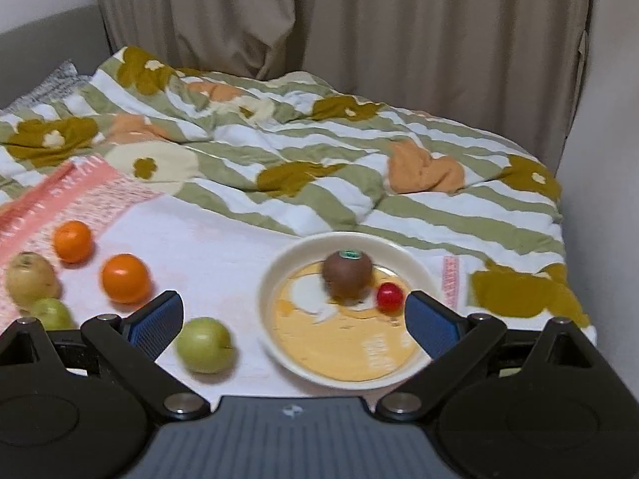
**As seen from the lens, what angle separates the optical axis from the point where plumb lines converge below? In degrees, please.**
48

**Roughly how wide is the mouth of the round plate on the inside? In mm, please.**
190

